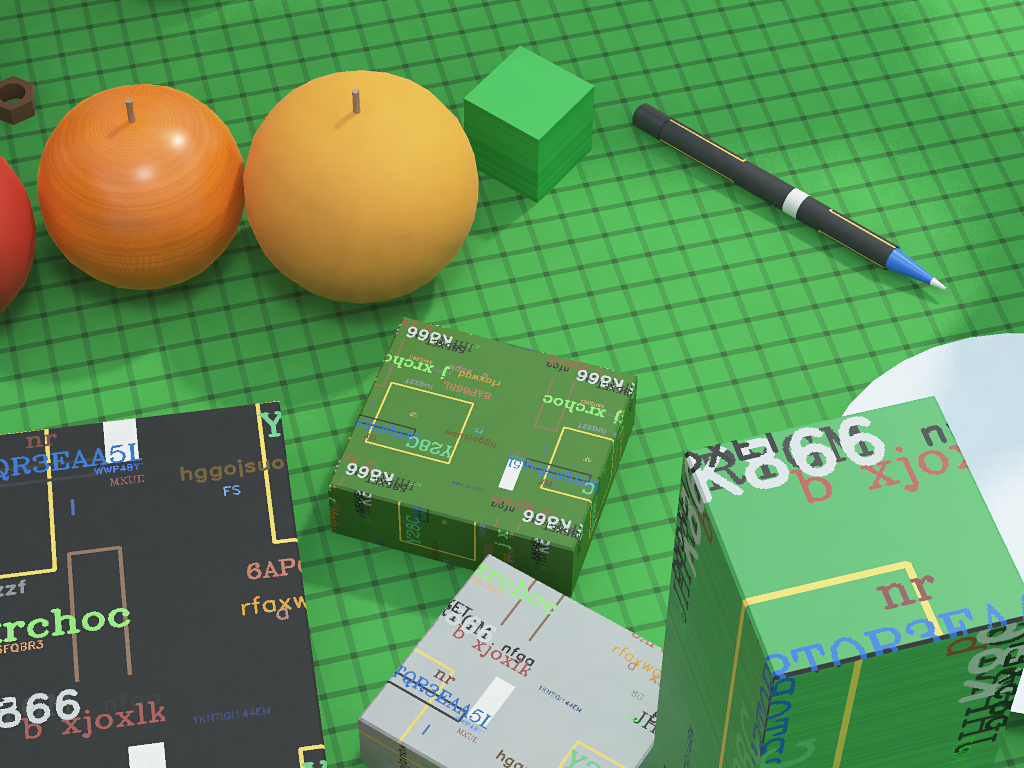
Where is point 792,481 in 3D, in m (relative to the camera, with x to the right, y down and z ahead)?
(0.071, 0.025, 0.653)

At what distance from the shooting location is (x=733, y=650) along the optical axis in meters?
0.652

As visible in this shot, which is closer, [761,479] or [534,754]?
[761,479]

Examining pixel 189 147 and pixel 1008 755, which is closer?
pixel 1008 755

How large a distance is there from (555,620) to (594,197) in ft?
0.689

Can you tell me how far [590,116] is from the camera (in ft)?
3.194

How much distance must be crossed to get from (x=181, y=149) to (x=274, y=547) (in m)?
0.151

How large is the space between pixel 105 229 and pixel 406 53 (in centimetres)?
17.6

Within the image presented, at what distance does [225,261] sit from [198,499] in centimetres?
12.7

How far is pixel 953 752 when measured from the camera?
0.675 m

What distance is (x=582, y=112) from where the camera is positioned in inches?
38.01

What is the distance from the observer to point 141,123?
2.960 feet

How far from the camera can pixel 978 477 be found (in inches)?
35.10

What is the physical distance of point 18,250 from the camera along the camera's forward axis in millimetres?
901

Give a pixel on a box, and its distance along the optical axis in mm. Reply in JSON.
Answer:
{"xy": [517, 685], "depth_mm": 811}

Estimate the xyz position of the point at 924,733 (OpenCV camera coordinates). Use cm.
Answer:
(10.6, 9.0, 66.2)

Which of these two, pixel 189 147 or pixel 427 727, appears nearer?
pixel 427 727

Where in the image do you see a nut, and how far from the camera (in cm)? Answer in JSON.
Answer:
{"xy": [19, 107], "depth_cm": 99.1}

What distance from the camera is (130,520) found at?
853mm
